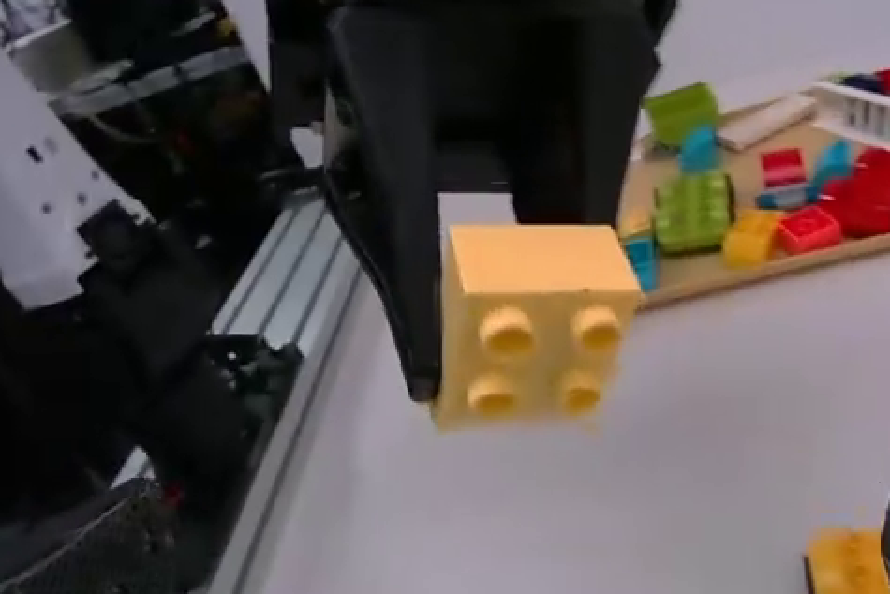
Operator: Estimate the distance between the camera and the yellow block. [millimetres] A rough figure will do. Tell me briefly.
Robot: 123 mm from the camera.
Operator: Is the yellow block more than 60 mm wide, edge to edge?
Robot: no
